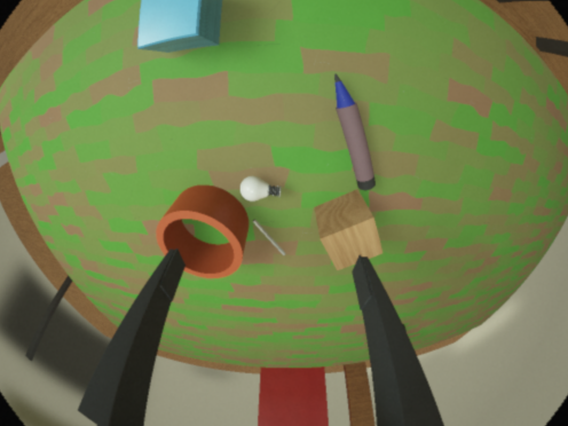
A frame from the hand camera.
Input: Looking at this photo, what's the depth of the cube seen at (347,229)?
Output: About 174 mm.
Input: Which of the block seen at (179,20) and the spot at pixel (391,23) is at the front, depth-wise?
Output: The block seen at (179,20).
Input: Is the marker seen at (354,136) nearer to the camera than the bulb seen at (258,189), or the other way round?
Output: The marker.
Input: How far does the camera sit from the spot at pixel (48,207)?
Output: About 224 mm.
